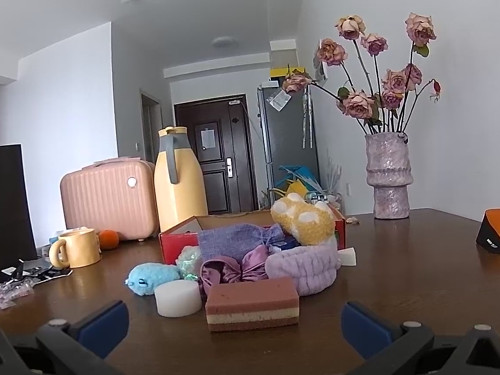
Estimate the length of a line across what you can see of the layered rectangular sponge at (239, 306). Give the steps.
Physical size ~ 9.9 cm
Opposite edges: (205, 310), (299, 300)
Size in pixels = sqrt((299 - 205)**2 + (310 - 300)**2) = 95 px
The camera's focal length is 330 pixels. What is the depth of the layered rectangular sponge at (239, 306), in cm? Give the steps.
Distance from the camera = focal length * physical size / size in pixels = 330 * 9.9 / 95 = 34.4 cm
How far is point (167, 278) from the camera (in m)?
0.48
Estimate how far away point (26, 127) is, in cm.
307.2
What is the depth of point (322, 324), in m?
0.33
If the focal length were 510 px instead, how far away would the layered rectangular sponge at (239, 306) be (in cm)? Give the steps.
Distance from the camera = focal length * physical size / size in pixels = 510 * 9.9 / 95 = 53.1 cm
